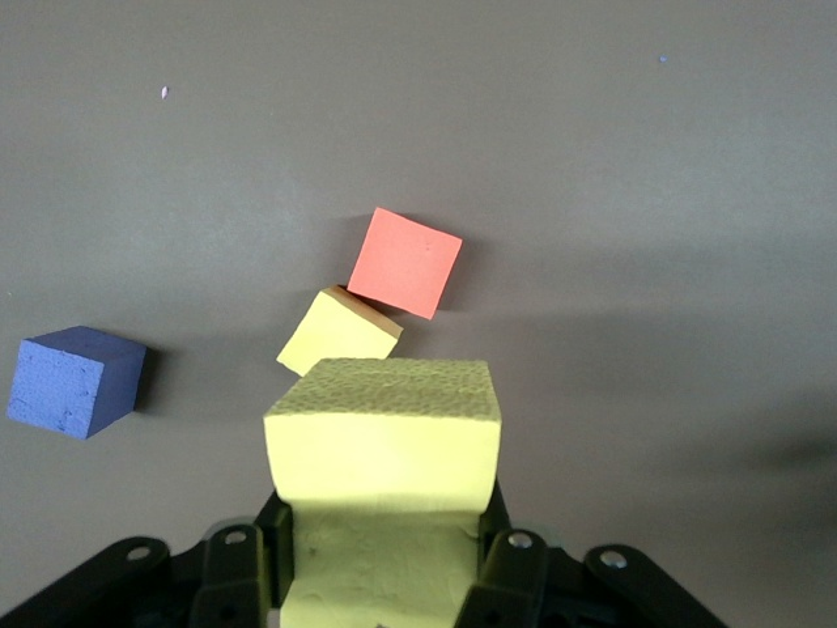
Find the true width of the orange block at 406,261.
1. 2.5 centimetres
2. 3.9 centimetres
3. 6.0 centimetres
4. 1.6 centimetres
3

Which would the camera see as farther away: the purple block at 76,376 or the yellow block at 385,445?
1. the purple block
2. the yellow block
1

